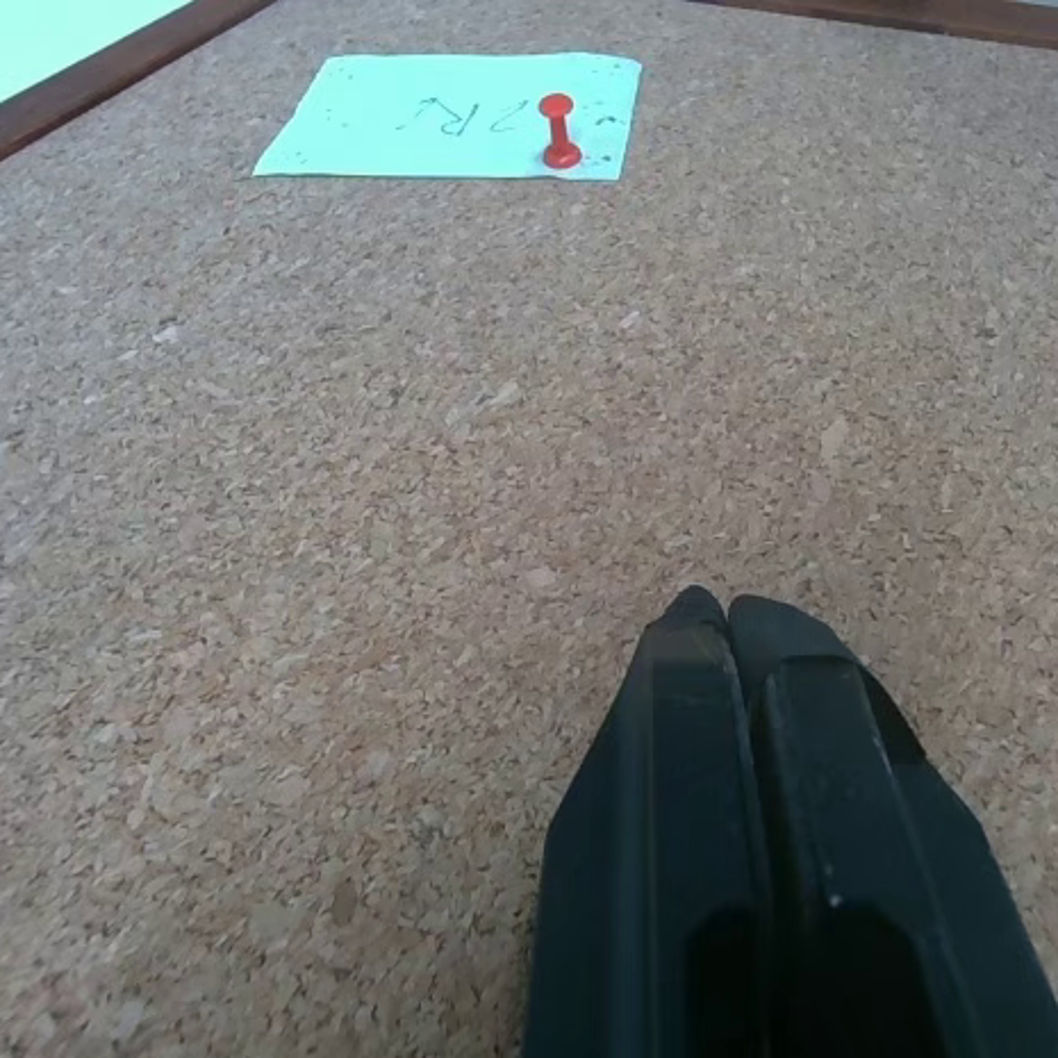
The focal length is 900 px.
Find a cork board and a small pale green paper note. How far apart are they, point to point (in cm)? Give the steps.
Cork board: at (963, 346), depth ≈ 13.9 cm
Small pale green paper note: at (437, 114), depth ≈ 19.3 cm
Difference across the image ≈ 11.4 cm
Depth difference = 19.3 − 13.9 = 5.4 cm
Distance = √(difference across the image² + depth difference²) = √(11.4² + 5.4²) = 12.6 cm
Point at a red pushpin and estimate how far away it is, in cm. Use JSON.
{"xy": [565, 153], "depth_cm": 17.9}
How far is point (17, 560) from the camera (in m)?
0.118
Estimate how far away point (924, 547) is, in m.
0.115
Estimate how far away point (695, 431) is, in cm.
12.9
